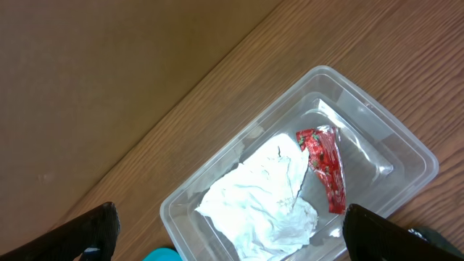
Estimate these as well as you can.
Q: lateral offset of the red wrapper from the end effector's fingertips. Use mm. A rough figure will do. right 139
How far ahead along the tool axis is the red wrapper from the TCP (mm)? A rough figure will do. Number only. 259
